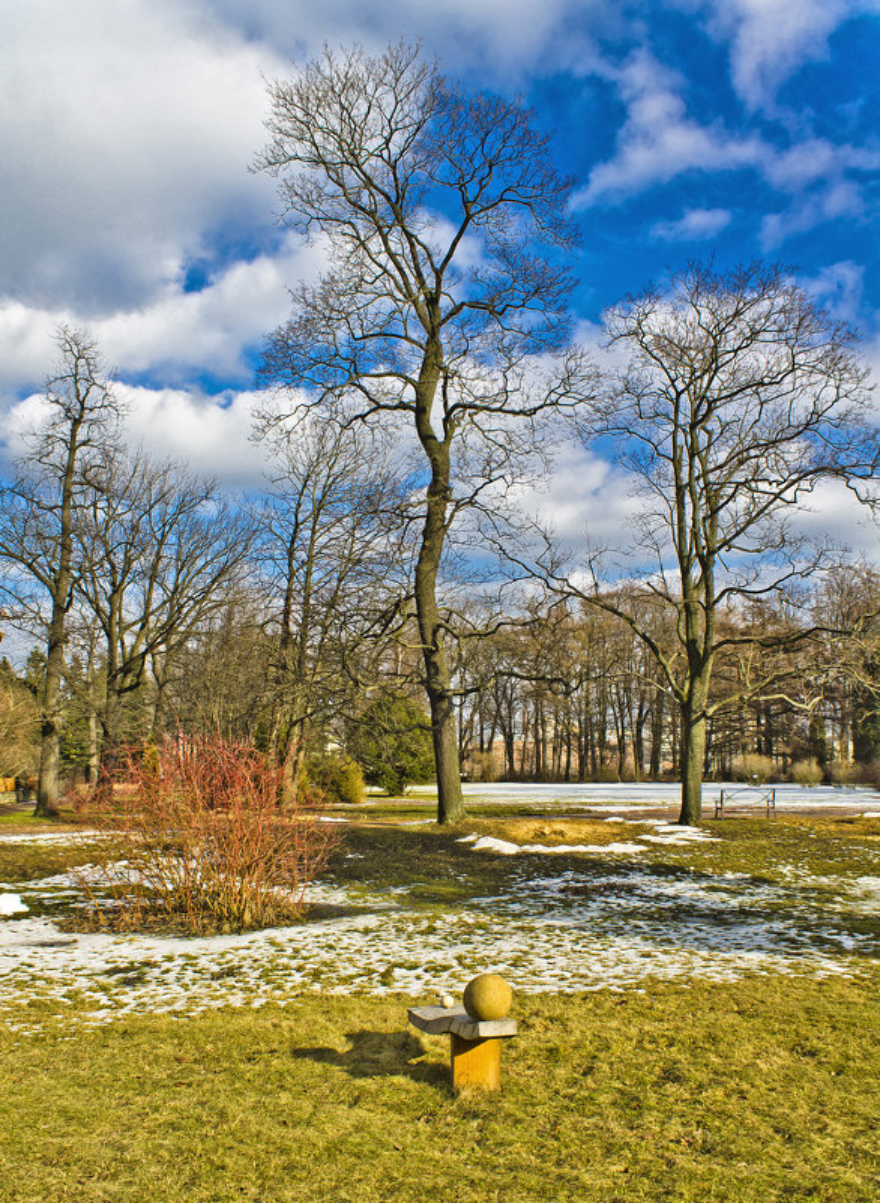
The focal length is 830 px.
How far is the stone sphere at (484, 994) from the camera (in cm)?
423.4
